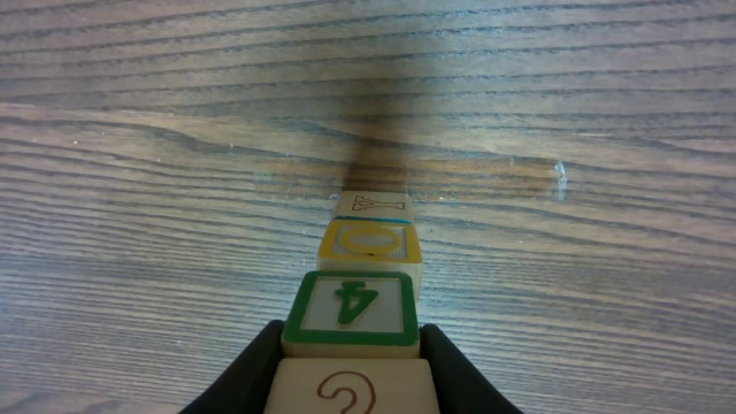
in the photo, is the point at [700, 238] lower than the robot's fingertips No
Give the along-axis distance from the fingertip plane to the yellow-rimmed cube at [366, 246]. About 29 mm
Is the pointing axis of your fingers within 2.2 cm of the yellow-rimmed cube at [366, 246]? Yes
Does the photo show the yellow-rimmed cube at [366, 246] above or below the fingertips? Above
